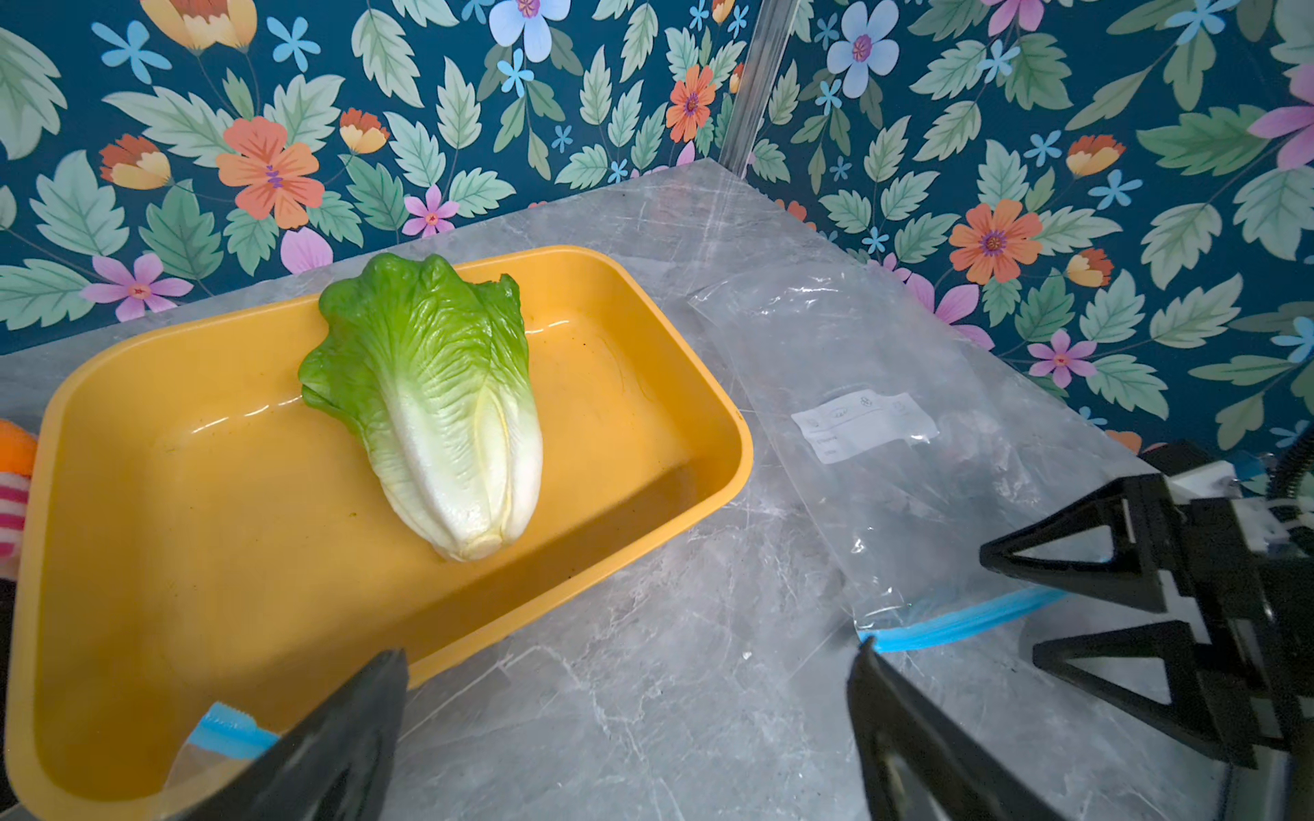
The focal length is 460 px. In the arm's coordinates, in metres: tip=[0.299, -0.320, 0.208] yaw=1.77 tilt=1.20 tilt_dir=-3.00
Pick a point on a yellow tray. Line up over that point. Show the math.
Yellow tray: pixel (226, 568)
Where the gripper would land: (580, 777)
Gap right in the image ≈ -0.215 m
Gap up in the image ≈ 0.089 m
Image right, in the arm's axes = (cos(yaw), sin(yaw)) = (cos(1.77), sin(1.77)) = (-0.198, 0.980)
Image up, in the arm's axes = (-sin(yaw), cos(yaw)) = (-0.980, -0.198)
Move = gap right * image right + gap up * image up = -0.215 * (-0.198, 0.980) + 0.089 * (-0.980, -0.198) = (-0.045, -0.228) m
Goal = tip + move = (0.299, -0.320) + (-0.045, -0.228) = (0.254, -0.548) m
Distance to move = sqrt((-0.045)^2 + (-0.228)^2) = 0.232 m
Lined up to begin with (within 0.02 m)? 0.232 >= 0.02, so no
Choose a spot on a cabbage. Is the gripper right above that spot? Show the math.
Cabbage: pixel (417, 369)
Where the gripper would land: (580, 777)
Gap right in the image ≈ -0.112 m
Gap up in the image ≈ 0.167 m
Image right, in the arm's axes = (cos(yaw), sin(yaw)) = (cos(1.77), sin(1.77)) = (-0.198, 0.980)
Image up, in the arm's axes = (-sin(yaw), cos(yaw)) = (-0.980, -0.198)
Move = gap right * image right + gap up * image up = -0.112 * (-0.198, 0.980) + 0.167 * (-0.980, -0.198) = (-0.141, -0.143) m
Goal = tip + move = (0.299, -0.320) + (-0.141, -0.143) = (0.158, -0.463) m
Distance to move = sqrt((-0.141)^2 + (-0.143)^2) = 0.201 m
Lined up (within 0.02 m)? 0.201 >= 0.02, so no
